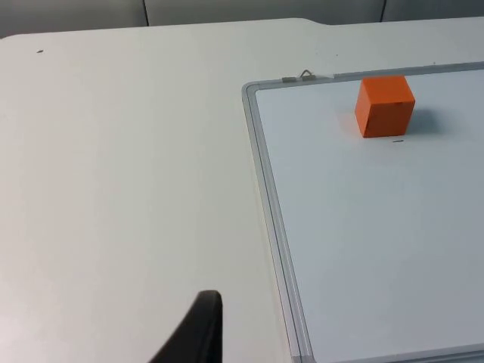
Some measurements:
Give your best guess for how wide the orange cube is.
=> around 6.9cm
